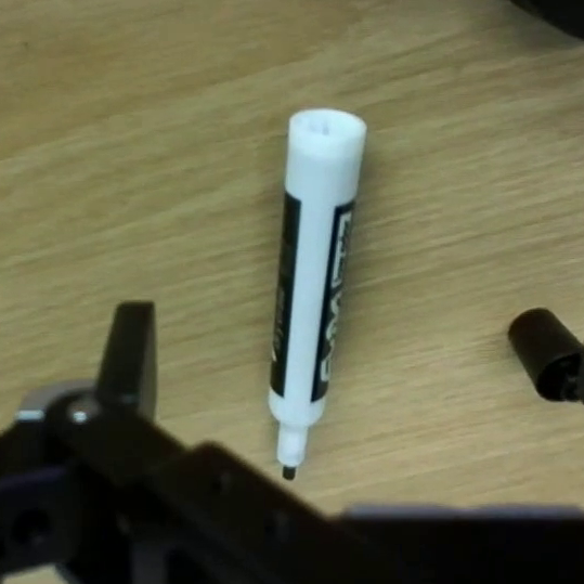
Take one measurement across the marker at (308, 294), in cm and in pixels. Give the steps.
Actual span ≈ 1.6 cm
Edge pixels: (277, 290), (340, 298)
Span in the image = √((340 - 277)² + (298 - 290)²) = 64 px
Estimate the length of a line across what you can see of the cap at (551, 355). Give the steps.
Actual span ≈ 2.9 cm
Edge pixels: (526, 311), (577, 400)
Span in the image = √((577 - 526)² + (400 - 311)²) = 103 px
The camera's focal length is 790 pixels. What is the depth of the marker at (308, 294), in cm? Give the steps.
Depth = focal length · actual span / span in the image = 790 · 1.6 / 64 = 19.8 cm
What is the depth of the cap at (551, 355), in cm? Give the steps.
Depth = focal length · actual span / span in the image = 790 · 2.9 / 103 = 22.2 cm
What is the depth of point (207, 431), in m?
0.249
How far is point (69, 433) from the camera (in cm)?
10.9
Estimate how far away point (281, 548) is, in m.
0.081
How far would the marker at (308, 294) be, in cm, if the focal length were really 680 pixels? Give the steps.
Depth = focal length · actual span / span in the image = 680 · 1.6 / 64 = 17.0 cm
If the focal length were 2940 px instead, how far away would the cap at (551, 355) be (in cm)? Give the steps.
Depth = focal length · actual span / span in the image = 2940 · 2.9 / 103 = 82.8 cm
